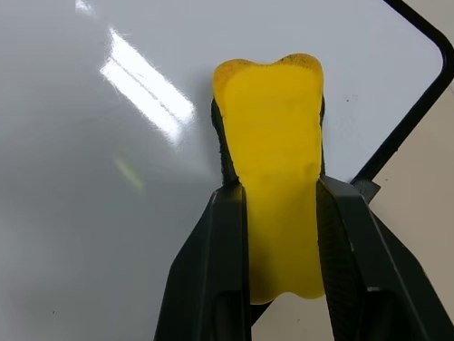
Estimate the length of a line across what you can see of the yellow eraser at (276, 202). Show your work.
Actual size ≈ 6.3 cm
Edge pixels: (266, 64), (284, 292)
Size in the image = sqrt((284 - 266)^2 + (292 - 64)^2) = 229 px
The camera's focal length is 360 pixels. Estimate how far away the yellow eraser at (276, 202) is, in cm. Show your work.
Depth = focal length * actual size / size in the image = 360 * 6.3 / 229 = 9.9 cm
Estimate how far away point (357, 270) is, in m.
0.066
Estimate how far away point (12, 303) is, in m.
0.106
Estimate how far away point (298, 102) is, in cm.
10.3
